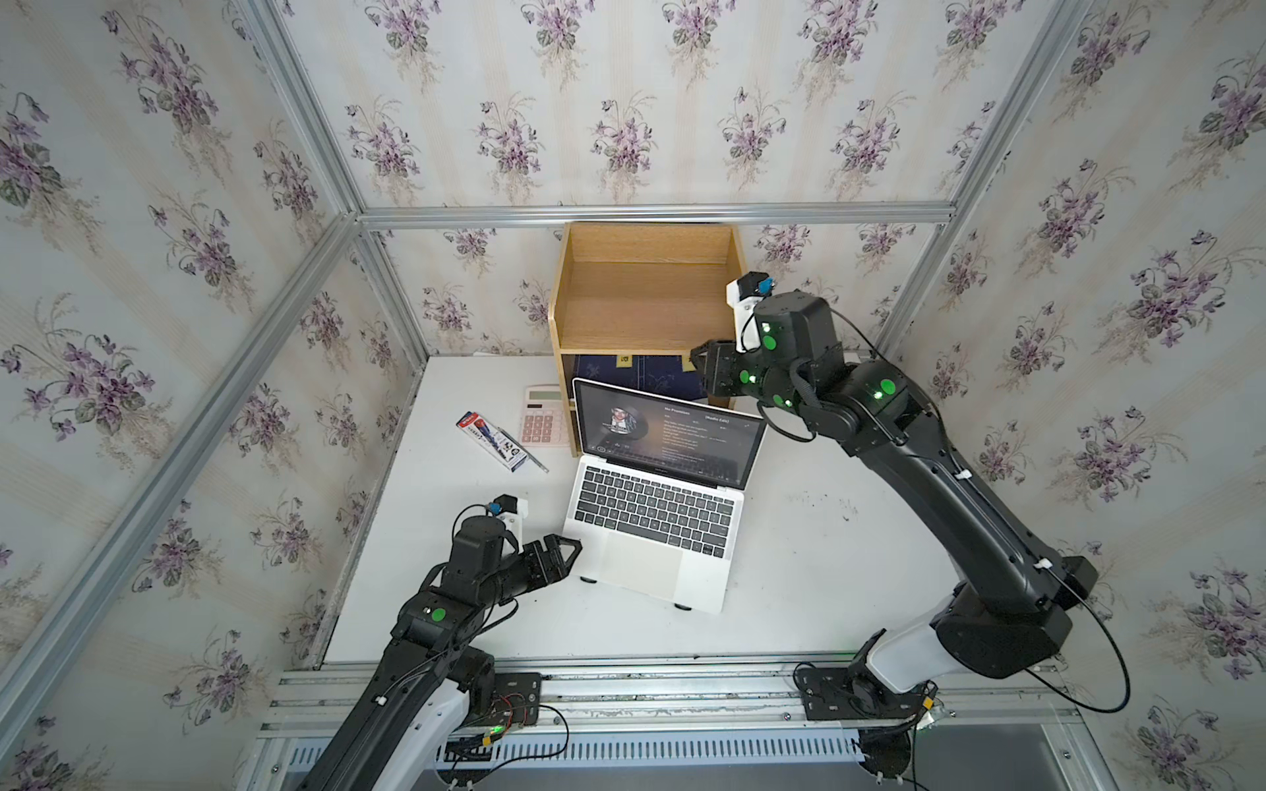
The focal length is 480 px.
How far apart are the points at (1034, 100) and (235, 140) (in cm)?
124.4
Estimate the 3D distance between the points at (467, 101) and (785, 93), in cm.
55.1
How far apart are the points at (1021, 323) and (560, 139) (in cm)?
89.1
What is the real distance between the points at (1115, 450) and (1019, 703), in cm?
41.4
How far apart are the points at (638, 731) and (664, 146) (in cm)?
99.2
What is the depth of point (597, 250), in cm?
93.0
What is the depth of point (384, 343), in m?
1.108
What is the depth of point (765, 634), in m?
0.846
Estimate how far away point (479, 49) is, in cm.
77.4
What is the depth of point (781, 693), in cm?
76.4
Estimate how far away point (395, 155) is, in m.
0.896
